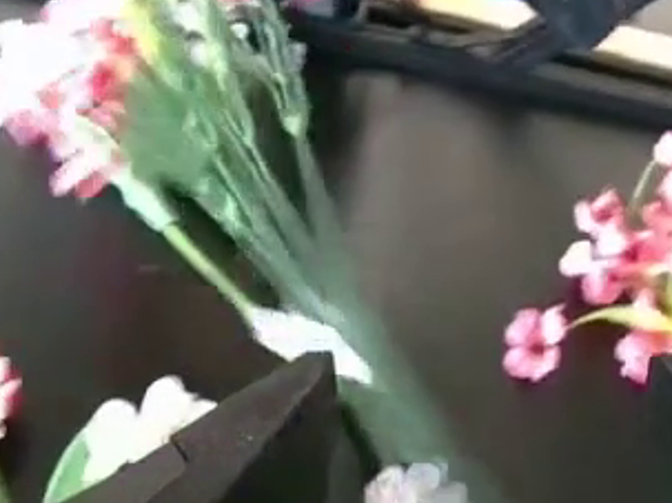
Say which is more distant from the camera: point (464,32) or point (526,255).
point (464,32)

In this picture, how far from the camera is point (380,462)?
269mm

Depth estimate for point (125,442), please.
216mm

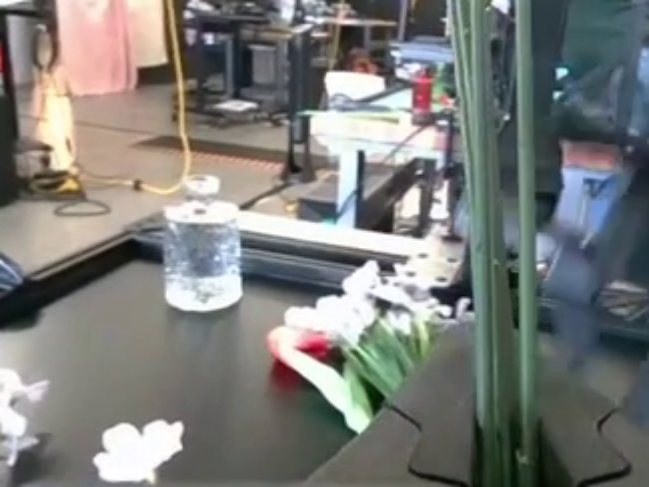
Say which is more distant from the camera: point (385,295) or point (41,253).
point (41,253)

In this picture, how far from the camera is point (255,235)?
722mm

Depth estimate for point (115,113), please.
5158mm

